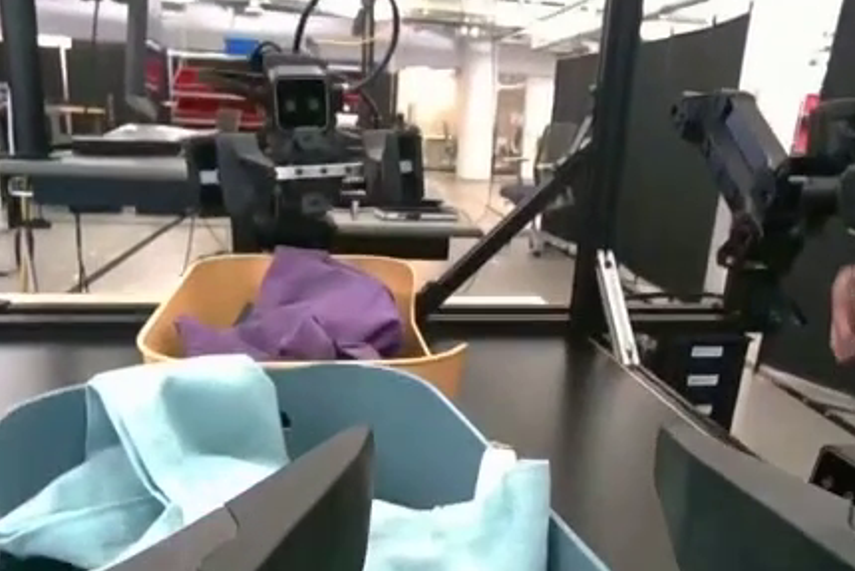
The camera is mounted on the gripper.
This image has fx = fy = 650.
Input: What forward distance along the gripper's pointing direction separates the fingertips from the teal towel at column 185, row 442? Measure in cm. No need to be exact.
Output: About 15 centimeters.
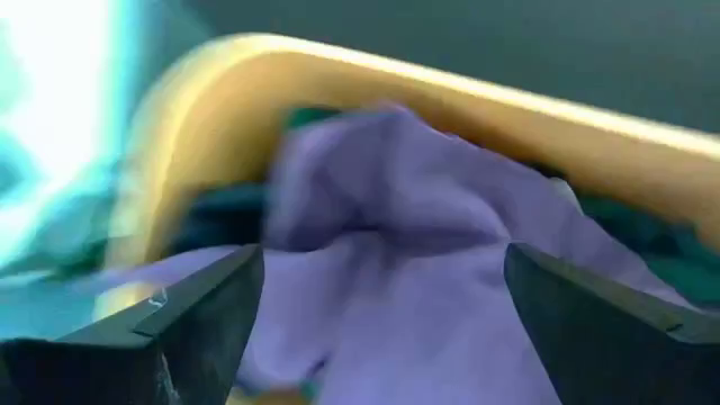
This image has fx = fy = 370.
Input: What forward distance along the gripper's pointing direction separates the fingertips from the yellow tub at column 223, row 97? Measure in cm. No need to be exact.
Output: About 4 centimeters.
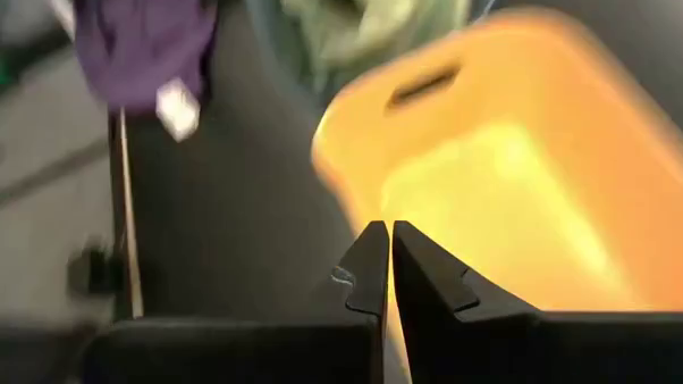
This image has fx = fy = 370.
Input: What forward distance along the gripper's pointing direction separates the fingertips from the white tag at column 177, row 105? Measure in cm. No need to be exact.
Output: About 36 centimeters.
